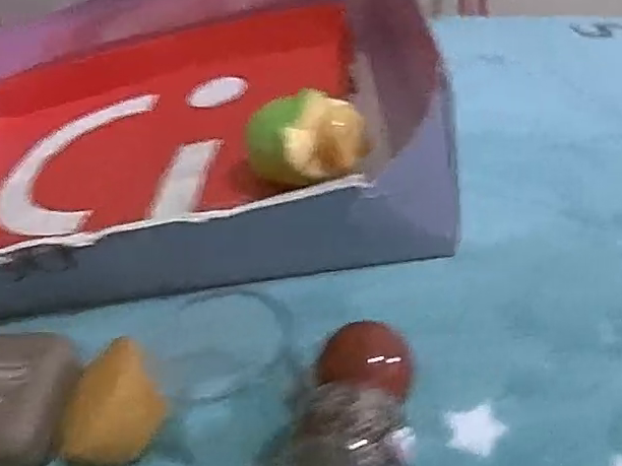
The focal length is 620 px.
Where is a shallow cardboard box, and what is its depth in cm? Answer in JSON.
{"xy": [425, 217], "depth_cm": 19.7}
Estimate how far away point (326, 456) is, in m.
0.131
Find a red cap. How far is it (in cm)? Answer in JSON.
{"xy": [367, 357], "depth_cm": 15.2}
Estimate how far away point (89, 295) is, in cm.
20.8
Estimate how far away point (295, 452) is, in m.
0.137
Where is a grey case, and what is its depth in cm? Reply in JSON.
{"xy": [10, 402], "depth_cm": 16.4}
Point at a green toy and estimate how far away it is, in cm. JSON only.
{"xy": [303, 141], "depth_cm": 22.4}
